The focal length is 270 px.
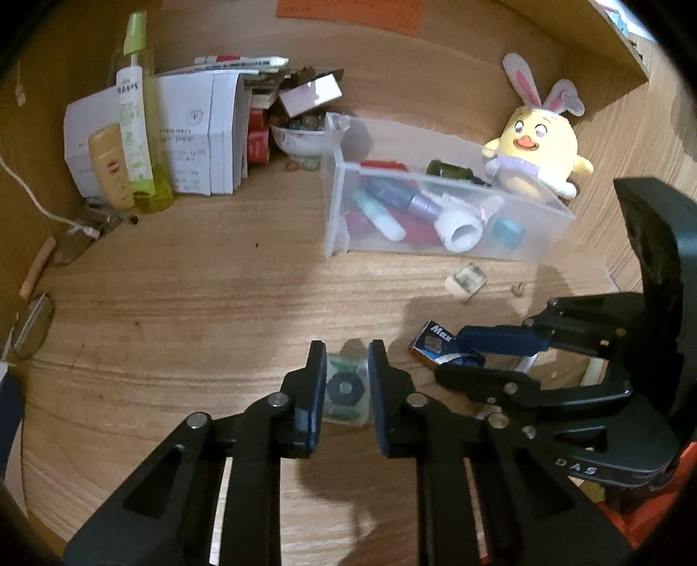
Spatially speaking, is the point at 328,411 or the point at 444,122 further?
the point at 444,122

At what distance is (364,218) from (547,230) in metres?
0.194

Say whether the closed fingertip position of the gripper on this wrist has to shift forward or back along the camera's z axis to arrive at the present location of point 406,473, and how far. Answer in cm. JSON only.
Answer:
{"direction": "back", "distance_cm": 2.1}

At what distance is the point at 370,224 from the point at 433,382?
0.391ft

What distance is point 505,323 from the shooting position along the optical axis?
188 mm

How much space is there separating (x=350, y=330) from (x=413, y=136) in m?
0.251

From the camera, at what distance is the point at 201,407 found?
0.385ft

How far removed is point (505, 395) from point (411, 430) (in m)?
0.064

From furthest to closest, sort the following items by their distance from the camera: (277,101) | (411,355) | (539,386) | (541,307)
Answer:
(277,101) → (541,307) → (411,355) → (539,386)

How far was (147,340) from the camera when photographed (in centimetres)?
13.5

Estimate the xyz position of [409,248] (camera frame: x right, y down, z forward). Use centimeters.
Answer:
(5.2, -2.8, 22.2)

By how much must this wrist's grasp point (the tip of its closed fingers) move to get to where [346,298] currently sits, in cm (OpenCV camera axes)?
(-0.1, -2.4, 5.4)

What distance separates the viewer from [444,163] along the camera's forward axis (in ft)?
0.947

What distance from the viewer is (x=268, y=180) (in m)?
0.286

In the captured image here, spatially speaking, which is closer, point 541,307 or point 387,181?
point 387,181

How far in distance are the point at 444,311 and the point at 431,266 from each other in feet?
0.158

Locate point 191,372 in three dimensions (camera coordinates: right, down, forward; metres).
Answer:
(-0.090, 0.052, 0.129)

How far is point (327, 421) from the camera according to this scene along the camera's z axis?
4.84 inches

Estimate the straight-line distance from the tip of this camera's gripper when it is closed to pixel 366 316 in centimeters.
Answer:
4.9

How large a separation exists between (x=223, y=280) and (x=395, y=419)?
0.507ft

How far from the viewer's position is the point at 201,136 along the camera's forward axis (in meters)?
0.202

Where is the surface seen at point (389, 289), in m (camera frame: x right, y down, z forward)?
(0.030, 0.006, 0.196)

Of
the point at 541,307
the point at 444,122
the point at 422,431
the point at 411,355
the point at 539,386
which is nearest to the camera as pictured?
the point at 422,431

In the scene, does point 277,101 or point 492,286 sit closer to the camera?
point 492,286

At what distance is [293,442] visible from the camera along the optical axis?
64mm

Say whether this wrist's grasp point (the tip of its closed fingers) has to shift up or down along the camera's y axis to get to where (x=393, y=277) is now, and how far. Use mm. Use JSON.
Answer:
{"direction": "up", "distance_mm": 38}

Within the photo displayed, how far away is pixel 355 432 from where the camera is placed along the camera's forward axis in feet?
0.404
